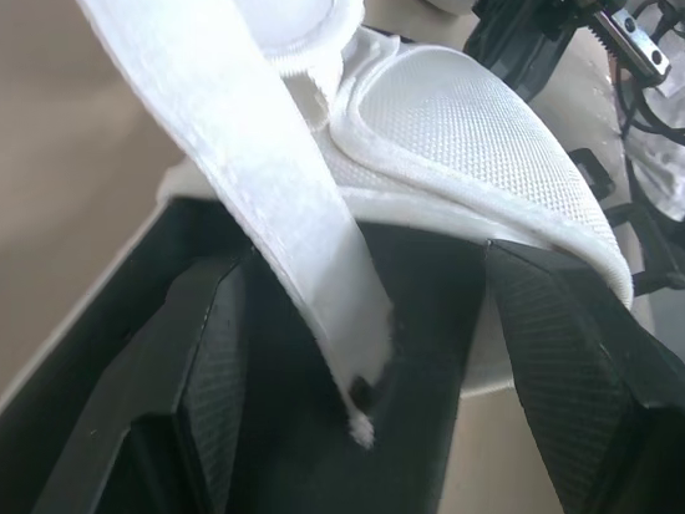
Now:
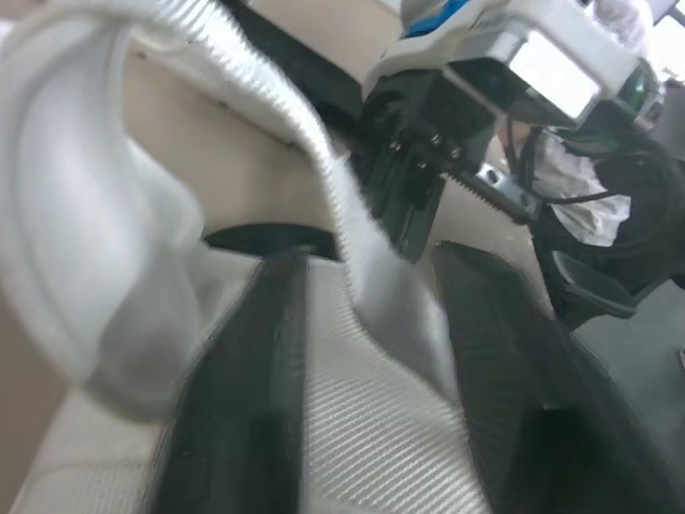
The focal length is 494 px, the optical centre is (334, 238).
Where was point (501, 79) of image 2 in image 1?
out of view
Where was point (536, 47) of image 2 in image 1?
out of view
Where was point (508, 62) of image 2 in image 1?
out of view
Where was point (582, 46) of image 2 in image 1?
out of view
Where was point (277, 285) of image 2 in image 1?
on the gripper
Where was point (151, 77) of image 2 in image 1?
out of view
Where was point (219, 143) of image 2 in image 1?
out of view
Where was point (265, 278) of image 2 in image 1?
on the gripper
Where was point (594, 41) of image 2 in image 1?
out of view
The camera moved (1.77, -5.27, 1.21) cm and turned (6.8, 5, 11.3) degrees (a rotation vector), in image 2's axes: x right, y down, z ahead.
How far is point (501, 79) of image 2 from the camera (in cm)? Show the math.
Match in image 1: out of view, so can't triangulate
Depth ≈ 17.2 cm
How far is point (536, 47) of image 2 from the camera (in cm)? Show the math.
Match in image 1: out of view, so can't triangulate
Depth ≈ 15.2 cm
